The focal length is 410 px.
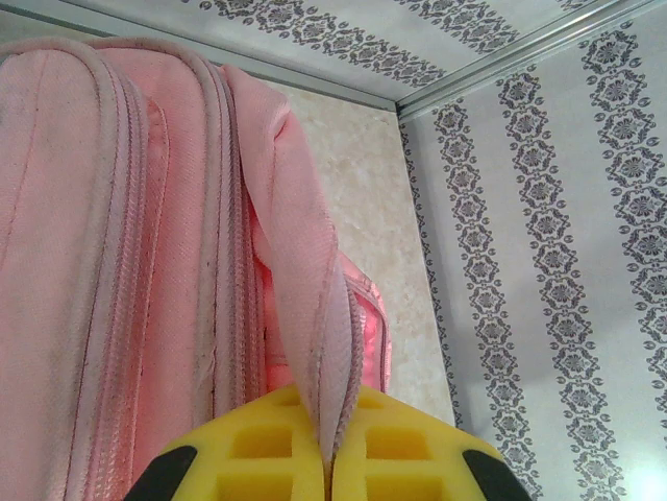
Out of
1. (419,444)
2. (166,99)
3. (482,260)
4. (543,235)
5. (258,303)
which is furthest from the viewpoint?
(482,260)

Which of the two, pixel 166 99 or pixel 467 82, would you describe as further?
pixel 467 82

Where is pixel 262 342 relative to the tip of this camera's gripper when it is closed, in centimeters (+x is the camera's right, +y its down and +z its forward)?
(-1.8, -1.0, 1.7)

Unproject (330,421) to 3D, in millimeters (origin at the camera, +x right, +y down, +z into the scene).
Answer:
(1, 28, 68)

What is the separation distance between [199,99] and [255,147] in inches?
1.42

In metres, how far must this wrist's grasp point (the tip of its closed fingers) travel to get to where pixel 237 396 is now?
0.025

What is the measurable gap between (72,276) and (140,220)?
0.076 feet

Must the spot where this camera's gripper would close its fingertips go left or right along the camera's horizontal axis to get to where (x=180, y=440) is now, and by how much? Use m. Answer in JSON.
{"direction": "left", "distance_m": 0.024}

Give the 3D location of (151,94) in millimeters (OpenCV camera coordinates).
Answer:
(-59, -54, 137)

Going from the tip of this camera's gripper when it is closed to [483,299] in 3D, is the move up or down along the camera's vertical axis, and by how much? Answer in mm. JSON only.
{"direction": "down", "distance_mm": 53}

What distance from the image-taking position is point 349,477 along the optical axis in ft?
0.186

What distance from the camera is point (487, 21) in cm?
61.0

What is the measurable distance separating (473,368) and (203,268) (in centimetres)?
80.3

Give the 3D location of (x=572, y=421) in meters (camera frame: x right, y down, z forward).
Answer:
(0.422, 0.286, 0.696)

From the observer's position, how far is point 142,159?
0.409ft

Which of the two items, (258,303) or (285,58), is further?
(285,58)

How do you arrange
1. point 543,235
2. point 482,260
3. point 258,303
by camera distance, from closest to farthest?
1. point 258,303
2. point 543,235
3. point 482,260

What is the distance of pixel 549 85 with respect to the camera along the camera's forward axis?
67.8 centimetres

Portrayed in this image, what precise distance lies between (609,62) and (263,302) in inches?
29.22

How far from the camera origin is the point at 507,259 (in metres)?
0.752

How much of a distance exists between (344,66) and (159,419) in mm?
663

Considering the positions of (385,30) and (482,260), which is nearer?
(385,30)

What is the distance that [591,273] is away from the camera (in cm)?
65.9

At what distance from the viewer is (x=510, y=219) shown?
74.2cm

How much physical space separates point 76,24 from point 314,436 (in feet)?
1.635

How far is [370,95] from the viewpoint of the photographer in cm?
76.4

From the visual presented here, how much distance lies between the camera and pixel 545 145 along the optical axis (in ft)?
2.268
